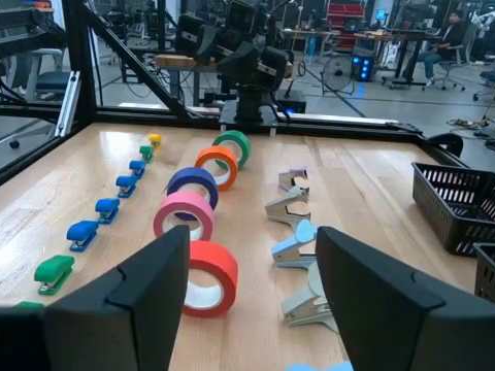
**Question:** Does the TCP fall short of the pink tape roll at column 184, row 201 after 10 in along its heading? Write 1 for yes and 0 for no.
**Answer:** 0

**Question:** tool tip to the green roll at column 232, row 137, distance please
Give it in inches. Tell me briefly.
**Answer:** About 16.8 in.

**Question:** The distance from the gripper fingertips to the blue roll at column 191, row 175 is what, in inches? Tell me briefly.
**Answer:** Close to 11.1 in.

**Question:** How far off is the orange tape roll at column 209, row 300 from the hand's fingertips, in inches? Tell me briefly.
**Answer:** The gap is 7.5 in.

